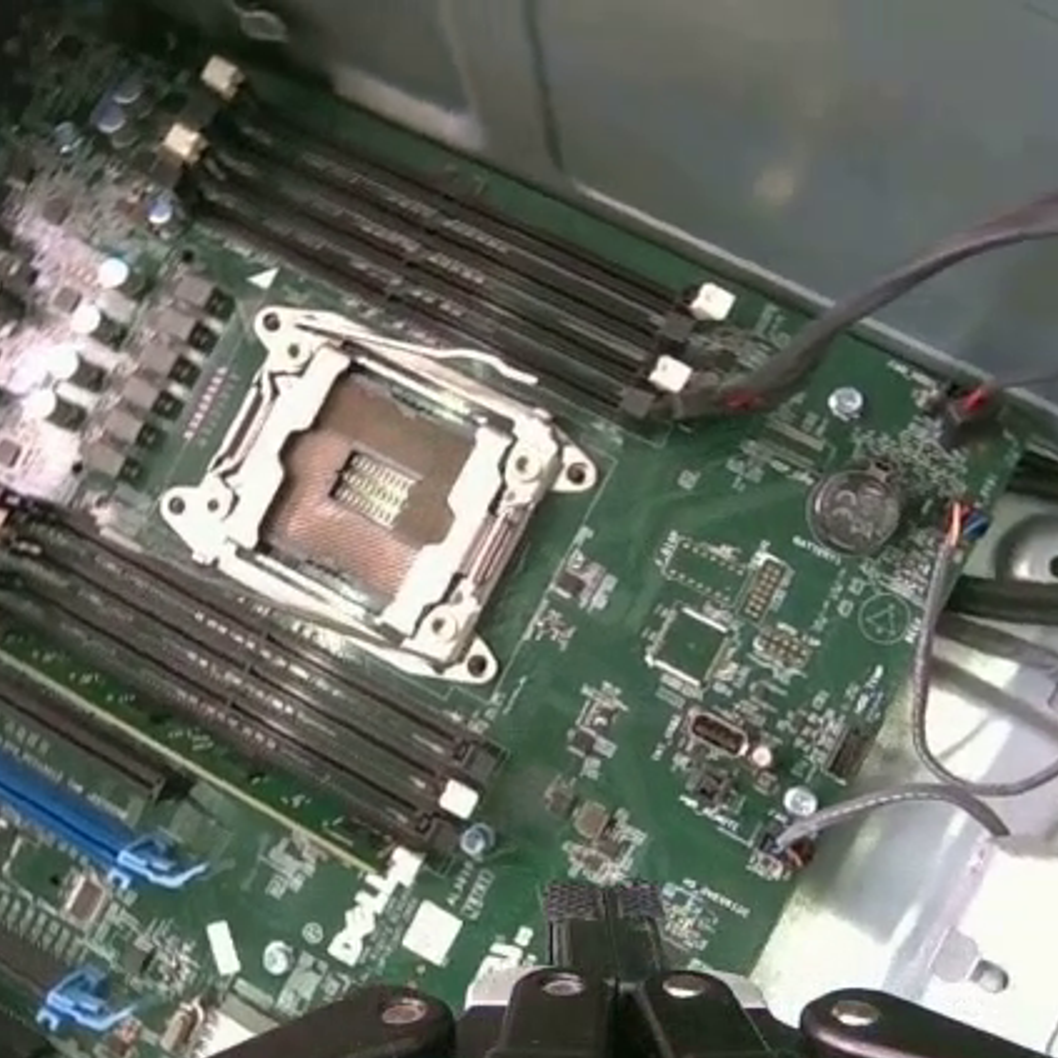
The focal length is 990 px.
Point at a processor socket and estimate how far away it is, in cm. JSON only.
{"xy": [373, 486], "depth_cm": 26.1}
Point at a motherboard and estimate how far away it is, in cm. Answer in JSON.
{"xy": [278, 601], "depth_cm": 26.0}
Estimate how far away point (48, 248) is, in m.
0.28
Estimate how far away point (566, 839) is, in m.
0.25
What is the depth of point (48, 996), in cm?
25.8
